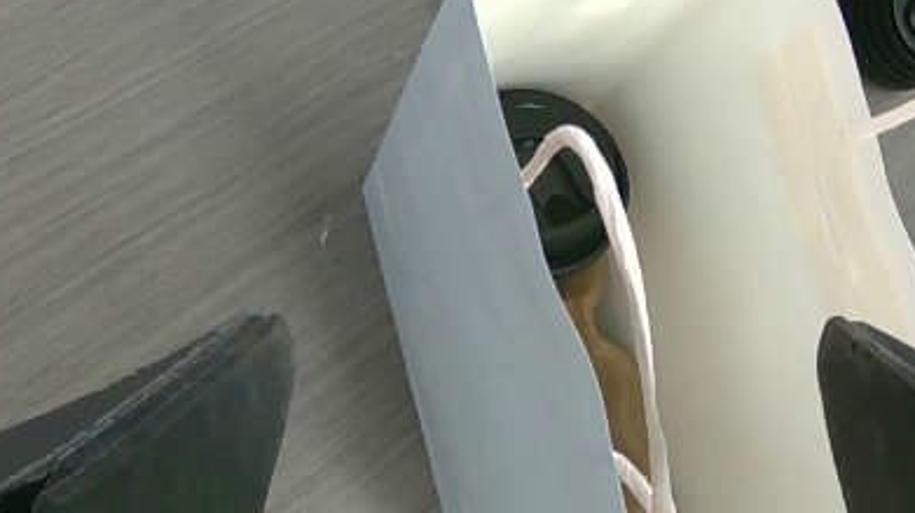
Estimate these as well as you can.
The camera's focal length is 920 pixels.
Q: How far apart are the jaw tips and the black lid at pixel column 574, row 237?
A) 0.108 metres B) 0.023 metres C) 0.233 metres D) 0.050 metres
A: C)
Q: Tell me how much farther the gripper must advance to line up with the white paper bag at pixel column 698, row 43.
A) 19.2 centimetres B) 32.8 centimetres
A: A)
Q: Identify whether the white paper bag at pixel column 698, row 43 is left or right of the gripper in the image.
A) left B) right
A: B)
